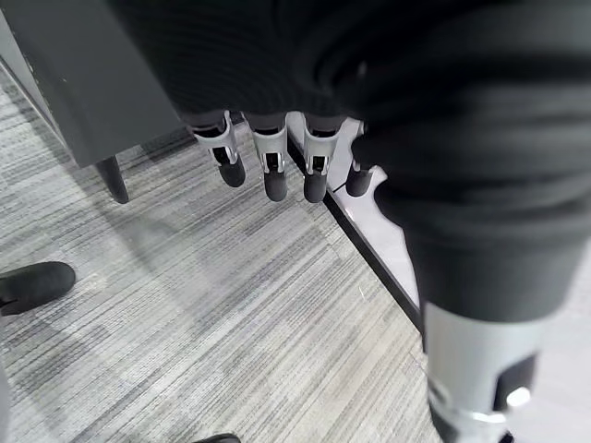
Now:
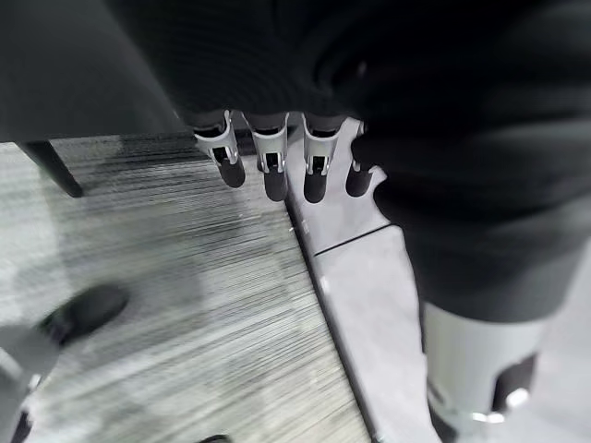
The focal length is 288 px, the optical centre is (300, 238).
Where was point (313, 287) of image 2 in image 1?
[337, 221]
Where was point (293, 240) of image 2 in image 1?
hidden
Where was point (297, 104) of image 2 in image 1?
on the gripper
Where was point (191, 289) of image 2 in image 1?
[249, 251]
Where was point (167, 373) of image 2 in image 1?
[259, 319]
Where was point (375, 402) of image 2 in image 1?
hidden
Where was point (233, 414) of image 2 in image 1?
[317, 334]
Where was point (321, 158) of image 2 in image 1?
on the gripper
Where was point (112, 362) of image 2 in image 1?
[216, 325]
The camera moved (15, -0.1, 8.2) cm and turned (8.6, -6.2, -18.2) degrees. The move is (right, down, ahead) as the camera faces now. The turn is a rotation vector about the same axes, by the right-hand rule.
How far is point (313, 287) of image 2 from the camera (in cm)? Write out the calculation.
Match in image 1: (337, 221)
Lens distortion: small
Corrected for the turn = (337, 221) rotated by (-8.6, 6.2, 18.2) degrees = (366, 282)
Disparity in x = 366 - 313 = 53 px
Pixels from centre = 366 - 300 = 66 px
Depth = (focal length * move right - pixels from centre * move ahead) / disparity = (288 * 15 - 66 * 8.2) / 53 = (4320 - 541.2) / 53 = 3778.8 / 53 = 71.3 cm
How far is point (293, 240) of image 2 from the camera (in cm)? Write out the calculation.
Match in image 1: hidden, so can't triangulate
Estimated depth: about 71.1 cm
